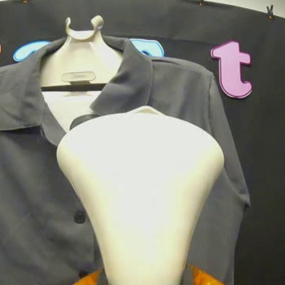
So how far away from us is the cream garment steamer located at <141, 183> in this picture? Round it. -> 14 cm
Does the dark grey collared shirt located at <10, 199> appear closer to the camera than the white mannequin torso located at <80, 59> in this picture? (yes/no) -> yes
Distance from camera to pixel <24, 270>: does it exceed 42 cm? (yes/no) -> no
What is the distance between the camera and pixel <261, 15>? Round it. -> 110 cm
